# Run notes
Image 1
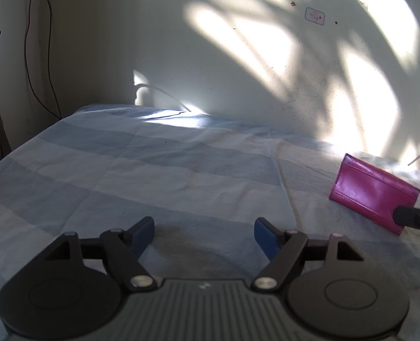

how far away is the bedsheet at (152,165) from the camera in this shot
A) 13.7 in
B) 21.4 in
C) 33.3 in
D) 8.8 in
D)
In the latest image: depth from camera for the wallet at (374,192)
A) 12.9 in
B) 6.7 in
B)
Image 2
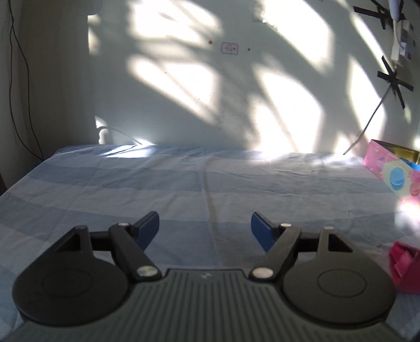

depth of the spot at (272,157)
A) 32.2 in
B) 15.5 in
B)
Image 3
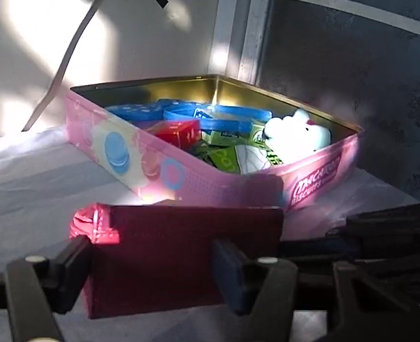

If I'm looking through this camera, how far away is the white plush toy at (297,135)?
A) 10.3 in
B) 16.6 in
B)
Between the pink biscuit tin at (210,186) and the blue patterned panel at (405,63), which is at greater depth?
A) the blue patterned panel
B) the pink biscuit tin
A)
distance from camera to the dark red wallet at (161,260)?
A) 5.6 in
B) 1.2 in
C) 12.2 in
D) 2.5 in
A)
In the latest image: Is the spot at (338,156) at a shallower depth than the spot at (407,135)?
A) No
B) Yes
B)
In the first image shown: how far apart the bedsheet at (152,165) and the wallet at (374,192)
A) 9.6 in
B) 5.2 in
A)
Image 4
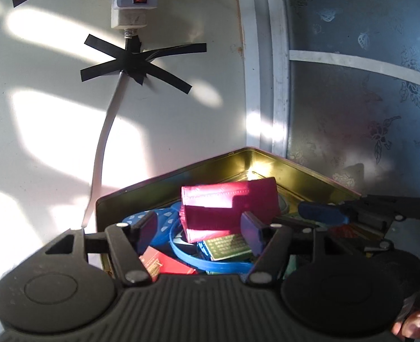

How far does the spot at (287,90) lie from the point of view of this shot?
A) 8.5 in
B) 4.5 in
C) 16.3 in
C)
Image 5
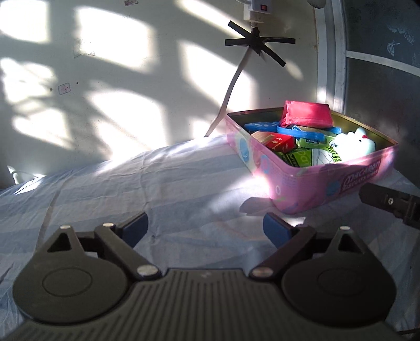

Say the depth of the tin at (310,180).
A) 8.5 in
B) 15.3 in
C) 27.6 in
A)
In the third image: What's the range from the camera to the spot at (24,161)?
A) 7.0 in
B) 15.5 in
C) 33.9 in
B)
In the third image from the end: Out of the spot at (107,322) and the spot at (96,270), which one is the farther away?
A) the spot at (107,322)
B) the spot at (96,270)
A)
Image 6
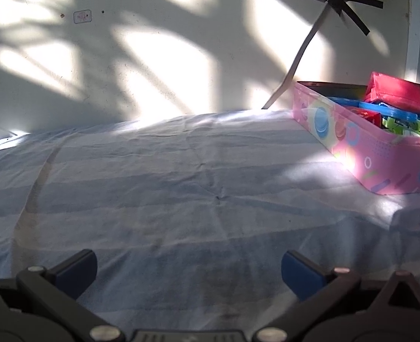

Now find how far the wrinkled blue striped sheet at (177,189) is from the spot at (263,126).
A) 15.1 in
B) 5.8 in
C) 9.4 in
C)
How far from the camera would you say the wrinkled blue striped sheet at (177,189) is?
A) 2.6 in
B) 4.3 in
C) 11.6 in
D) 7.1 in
C)
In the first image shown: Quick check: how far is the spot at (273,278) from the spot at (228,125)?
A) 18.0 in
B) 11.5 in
B)
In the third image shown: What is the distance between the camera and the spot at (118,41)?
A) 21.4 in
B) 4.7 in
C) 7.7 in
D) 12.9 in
A)
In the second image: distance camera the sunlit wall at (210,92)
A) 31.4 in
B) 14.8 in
B)
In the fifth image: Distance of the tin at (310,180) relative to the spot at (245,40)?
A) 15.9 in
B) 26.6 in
A)
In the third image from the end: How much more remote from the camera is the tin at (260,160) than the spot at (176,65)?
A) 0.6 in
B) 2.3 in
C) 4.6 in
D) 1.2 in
B)
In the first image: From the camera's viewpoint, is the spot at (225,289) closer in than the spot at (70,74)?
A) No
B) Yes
B)
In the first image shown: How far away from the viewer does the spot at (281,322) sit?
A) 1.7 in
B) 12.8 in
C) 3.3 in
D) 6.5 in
A)
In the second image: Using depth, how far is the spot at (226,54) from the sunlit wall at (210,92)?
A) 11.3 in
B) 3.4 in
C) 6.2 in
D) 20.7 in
B)
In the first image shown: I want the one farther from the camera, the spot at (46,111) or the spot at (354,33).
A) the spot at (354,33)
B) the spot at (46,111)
B)
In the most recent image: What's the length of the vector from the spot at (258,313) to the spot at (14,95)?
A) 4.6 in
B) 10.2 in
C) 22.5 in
C)
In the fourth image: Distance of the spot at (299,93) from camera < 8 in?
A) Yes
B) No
B)
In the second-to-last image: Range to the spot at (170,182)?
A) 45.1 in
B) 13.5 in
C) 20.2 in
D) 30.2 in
B)
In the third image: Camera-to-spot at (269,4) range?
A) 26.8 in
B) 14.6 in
A)
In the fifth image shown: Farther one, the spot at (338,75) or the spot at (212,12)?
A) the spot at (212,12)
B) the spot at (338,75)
B)
